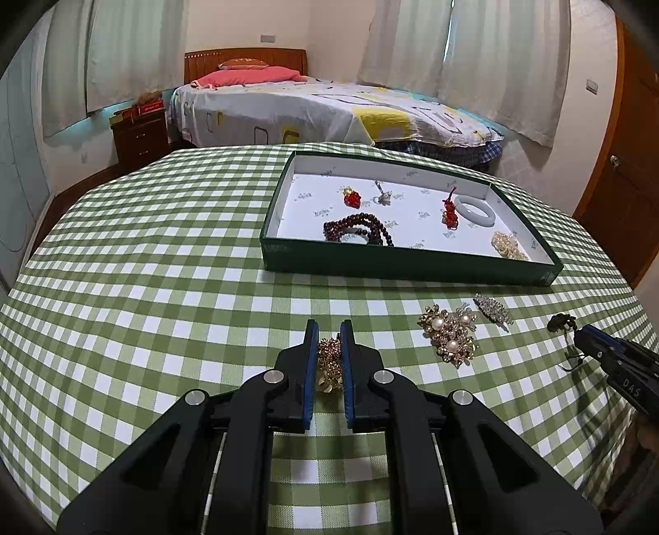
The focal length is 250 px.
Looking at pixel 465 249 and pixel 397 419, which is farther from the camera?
pixel 465 249

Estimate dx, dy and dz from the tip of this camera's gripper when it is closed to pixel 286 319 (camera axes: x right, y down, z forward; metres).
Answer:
(-0.030, 0.003, 0.044)

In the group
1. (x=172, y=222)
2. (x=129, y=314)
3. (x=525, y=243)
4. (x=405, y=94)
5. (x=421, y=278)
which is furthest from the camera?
(x=405, y=94)

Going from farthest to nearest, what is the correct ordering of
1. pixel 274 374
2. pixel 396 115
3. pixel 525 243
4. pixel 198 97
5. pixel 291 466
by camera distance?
pixel 198 97 > pixel 396 115 > pixel 525 243 > pixel 291 466 > pixel 274 374

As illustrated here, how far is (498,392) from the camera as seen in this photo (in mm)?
137

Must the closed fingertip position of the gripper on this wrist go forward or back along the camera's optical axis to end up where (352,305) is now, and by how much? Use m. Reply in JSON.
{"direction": "forward", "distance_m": 0.058}

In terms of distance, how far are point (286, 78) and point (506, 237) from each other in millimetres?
2193

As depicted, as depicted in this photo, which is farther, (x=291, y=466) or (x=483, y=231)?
(x=483, y=231)

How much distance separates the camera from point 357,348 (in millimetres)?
95

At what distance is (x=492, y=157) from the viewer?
120.6 cm

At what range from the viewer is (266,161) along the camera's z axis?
1.246ft

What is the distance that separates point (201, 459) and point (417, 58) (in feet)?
7.11

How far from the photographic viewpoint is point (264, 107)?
717 mm

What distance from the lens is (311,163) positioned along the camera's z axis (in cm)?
34.2

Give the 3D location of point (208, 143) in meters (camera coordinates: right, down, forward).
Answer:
(-0.676, -0.680, 1.184)

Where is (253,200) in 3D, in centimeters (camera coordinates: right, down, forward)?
(-9.1, -7.9, 28.9)

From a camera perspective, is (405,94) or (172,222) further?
(405,94)

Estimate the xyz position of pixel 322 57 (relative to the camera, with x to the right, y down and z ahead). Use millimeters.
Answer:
(-76, -2202, 2022)

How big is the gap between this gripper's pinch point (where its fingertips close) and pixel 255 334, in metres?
0.06

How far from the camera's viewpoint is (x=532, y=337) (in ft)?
0.57

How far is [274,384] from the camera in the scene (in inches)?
2.95

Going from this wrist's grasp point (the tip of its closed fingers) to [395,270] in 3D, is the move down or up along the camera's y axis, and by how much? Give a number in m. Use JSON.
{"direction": "up", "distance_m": 0.030}

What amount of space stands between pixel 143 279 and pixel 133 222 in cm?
11.8

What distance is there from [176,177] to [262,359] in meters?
0.34

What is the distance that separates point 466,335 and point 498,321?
5.5cm

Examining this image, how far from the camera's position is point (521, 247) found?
27.8 cm

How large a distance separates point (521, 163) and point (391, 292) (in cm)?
179.3
